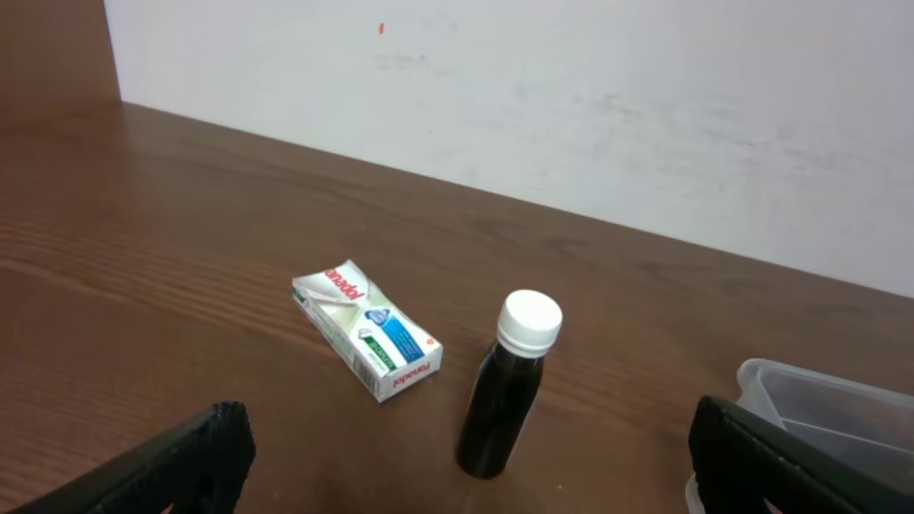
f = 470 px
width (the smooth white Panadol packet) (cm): 4.8
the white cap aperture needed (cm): 2.8
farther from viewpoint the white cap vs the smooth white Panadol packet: smooth white Panadol packet
